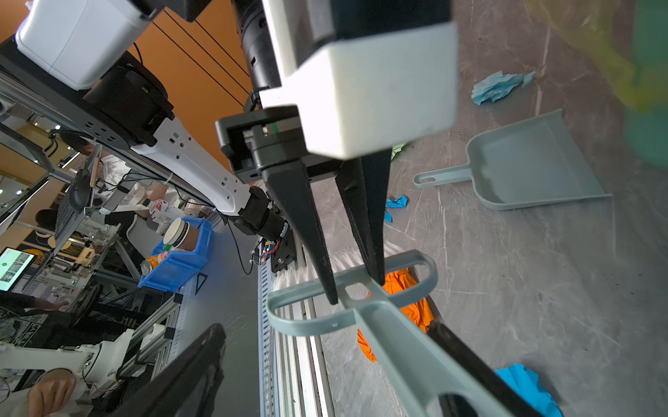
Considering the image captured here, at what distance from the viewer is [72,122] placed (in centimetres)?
31.4

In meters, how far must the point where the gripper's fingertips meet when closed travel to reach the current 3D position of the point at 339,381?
0.296

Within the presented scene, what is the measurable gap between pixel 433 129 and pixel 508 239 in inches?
12.00

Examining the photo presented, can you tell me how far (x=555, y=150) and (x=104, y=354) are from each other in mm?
1241

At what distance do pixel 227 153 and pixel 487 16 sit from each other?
2.089 ft

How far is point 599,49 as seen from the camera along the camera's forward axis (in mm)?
188

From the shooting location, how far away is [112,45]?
0.200m

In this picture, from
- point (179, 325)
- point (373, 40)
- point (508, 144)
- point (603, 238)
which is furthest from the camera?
point (179, 325)

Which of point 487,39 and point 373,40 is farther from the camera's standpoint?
point 487,39

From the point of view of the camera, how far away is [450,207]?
34.4cm

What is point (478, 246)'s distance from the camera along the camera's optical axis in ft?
0.970

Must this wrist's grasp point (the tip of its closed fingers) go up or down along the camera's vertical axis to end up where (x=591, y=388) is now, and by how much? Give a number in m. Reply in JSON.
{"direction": "down", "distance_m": 0.094}

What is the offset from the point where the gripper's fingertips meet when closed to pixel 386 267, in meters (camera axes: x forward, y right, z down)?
(0.063, 0.042, -0.009)

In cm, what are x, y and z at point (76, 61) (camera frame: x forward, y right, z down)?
(22.3, -23.9, -12.5)

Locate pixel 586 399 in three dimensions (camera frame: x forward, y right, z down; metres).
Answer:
(0.193, 0.214, 0.153)

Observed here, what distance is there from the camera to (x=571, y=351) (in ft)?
0.687

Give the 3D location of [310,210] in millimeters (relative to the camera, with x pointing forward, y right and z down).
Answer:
(116, -8, 4)

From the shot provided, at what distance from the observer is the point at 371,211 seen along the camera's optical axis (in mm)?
125

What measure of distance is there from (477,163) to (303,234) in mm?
339

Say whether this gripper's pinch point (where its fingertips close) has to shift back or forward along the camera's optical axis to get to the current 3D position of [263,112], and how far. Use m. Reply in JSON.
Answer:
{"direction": "forward", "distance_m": 0.020}

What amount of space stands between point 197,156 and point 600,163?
53.5 centimetres

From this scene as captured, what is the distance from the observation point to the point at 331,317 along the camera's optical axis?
0.363 feet

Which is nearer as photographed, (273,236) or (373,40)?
(373,40)

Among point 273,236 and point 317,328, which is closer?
point 317,328

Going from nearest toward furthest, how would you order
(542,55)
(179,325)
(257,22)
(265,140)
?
(265,140) → (257,22) → (542,55) → (179,325)

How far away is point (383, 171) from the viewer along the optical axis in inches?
4.76

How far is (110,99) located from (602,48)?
49.5 cm
